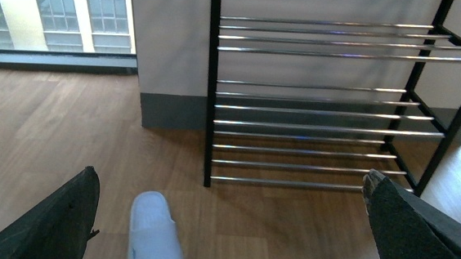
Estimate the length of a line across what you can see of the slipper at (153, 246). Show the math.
True span ~ 9.2 cm
Edges: (129, 250), (178, 243)
Apparent span = sqrt((178 - 129)**2 + (250 - 243)**2) = 49 px
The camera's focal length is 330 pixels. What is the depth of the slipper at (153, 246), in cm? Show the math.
Distance from the camera = focal length * true span / apparent span = 330 * 9.2 / 49 = 62.0 cm
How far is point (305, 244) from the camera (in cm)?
64.7
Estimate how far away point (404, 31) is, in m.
0.721
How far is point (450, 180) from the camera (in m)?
0.756
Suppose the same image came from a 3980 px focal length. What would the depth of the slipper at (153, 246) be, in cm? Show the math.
Distance from the camera = focal length * true span / apparent span = 3980 * 9.2 / 49 = 747.3 cm
